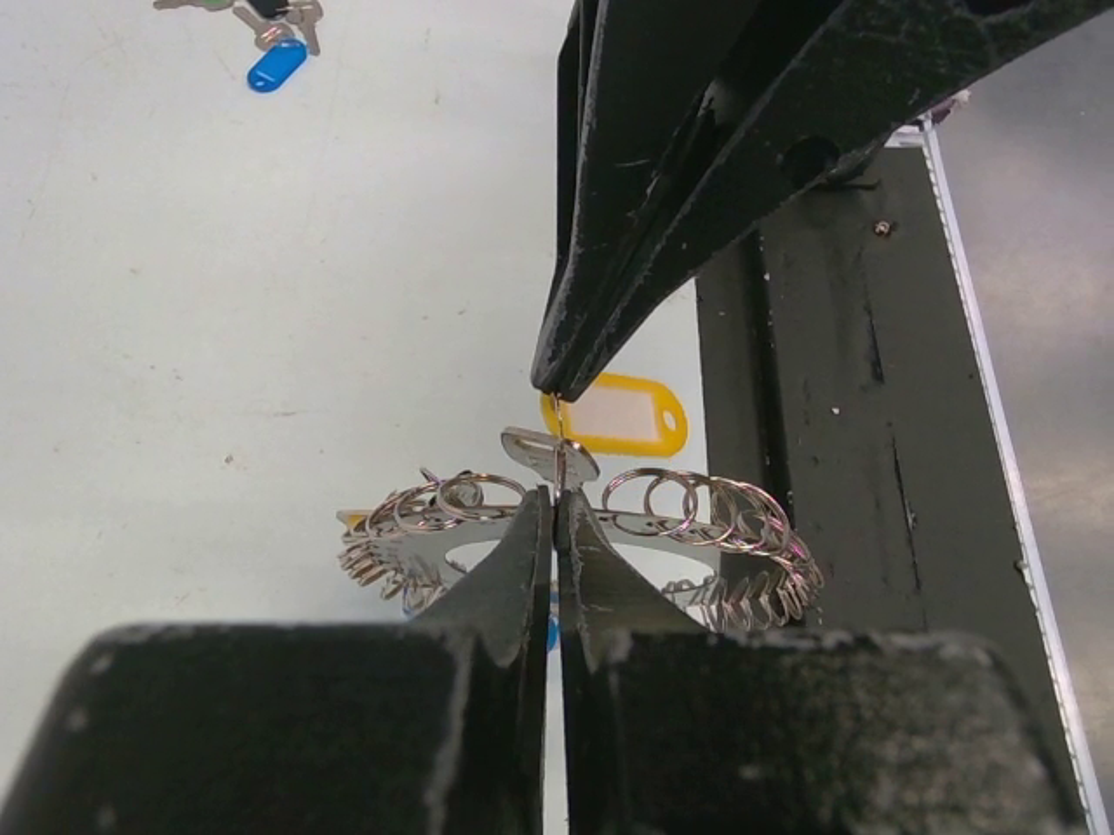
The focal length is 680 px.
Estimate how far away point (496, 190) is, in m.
0.42
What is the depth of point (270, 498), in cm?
33.8
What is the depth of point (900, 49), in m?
0.08
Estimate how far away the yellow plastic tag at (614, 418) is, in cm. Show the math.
Real size ≈ 2.2 cm
Edge pixels: (612, 455), (618, 375)
Apparent size = √((618 - 612)² + (455 - 375)²) = 80 px
Distance from the camera = focal length × real size / apparent size = 680 × 2.2 / 80 = 18.7 cm
